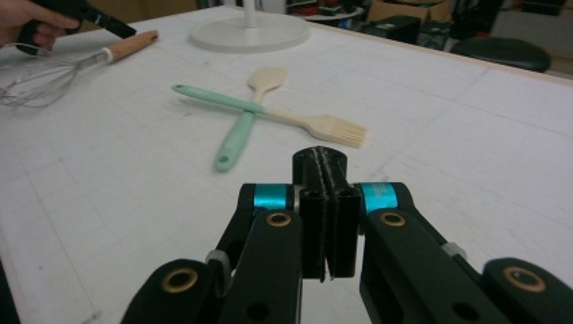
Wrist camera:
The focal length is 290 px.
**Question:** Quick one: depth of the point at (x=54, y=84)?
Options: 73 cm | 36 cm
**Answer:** 36 cm

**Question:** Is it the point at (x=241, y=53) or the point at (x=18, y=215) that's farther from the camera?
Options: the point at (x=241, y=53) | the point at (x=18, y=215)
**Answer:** the point at (x=241, y=53)

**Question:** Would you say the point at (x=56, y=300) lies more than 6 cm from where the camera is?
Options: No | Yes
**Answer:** Yes

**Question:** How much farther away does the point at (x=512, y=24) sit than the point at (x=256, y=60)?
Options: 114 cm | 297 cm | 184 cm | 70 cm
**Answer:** 114 cm

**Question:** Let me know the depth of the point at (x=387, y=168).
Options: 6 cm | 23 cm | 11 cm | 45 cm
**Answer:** 23 cm

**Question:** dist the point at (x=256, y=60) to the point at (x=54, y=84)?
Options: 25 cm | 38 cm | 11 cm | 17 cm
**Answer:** 25 cm

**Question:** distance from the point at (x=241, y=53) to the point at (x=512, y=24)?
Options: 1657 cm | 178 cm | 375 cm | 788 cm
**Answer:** 178 cm

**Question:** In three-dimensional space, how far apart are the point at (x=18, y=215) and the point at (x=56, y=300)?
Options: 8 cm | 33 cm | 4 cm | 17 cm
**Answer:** 8 cm

